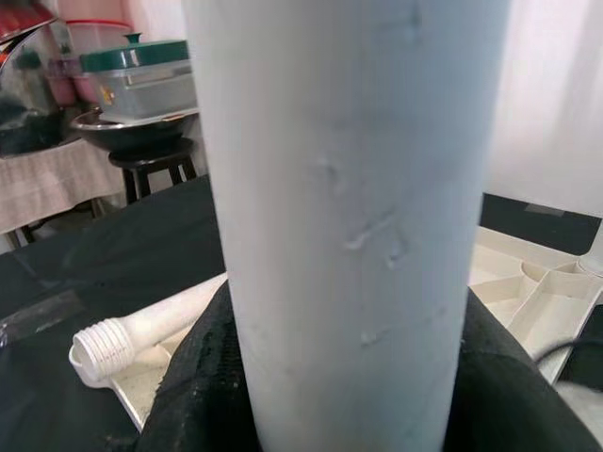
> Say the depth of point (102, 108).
Around 100.4 cm.
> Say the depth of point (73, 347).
Around 34.0 cm.
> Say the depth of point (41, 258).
Around 56.5 cm.
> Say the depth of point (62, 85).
Around 105.4 cm.
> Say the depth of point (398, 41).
Around 4.5 cm.
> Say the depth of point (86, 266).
Around 54.0 cm.
